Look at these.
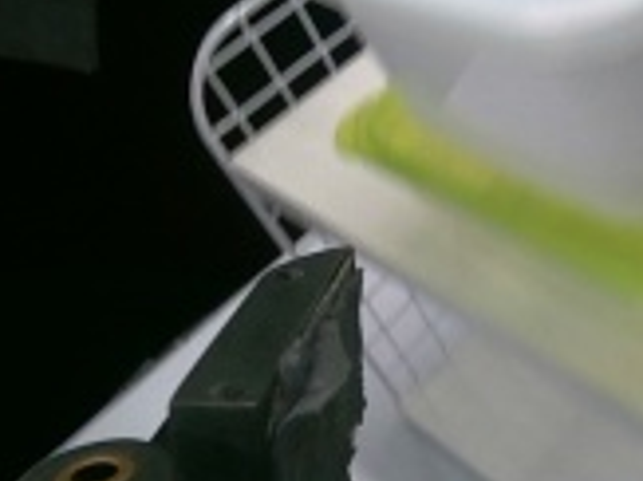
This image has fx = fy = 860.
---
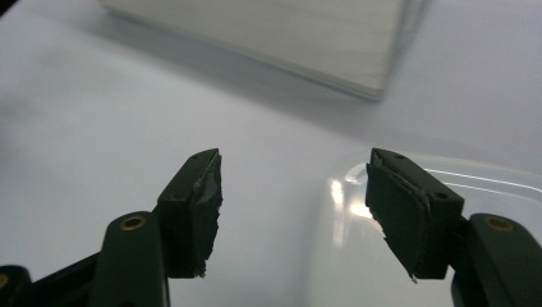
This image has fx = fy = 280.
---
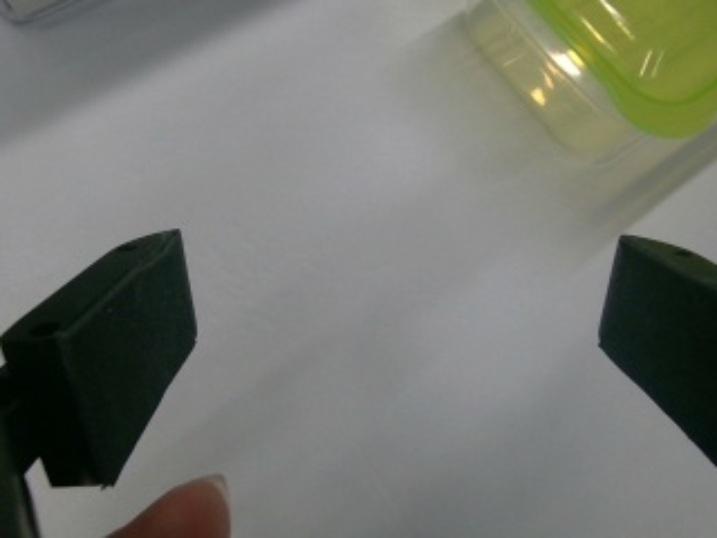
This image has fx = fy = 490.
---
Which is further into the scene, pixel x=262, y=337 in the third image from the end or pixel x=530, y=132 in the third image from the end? The more distant is pixel x=530, y=132 in the third image from the end.
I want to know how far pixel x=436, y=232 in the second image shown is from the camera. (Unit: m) About 0.070 metres from the camera.
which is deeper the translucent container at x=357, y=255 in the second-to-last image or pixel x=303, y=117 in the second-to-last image It would be pixel x=303, y=117 in the second-to-last image.
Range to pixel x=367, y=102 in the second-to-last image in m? Depth: 0.251 metres.
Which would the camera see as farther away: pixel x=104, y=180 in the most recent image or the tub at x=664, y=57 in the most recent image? the tub at x=664, y=57 in the most recent image
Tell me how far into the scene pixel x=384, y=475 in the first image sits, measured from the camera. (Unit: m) Its depth is about 0.489 metres.
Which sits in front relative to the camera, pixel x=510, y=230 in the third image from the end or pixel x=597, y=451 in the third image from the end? Pixel x=510, y=230 in the third image from the end sits closer.
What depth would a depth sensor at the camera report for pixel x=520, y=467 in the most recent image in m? 0.158 metres or so.
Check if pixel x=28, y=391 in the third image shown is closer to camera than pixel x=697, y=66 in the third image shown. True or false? true
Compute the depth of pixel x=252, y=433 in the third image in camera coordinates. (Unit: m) Estimated at 0.156 metres.
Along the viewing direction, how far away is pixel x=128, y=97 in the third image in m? Around 0.188 metres.
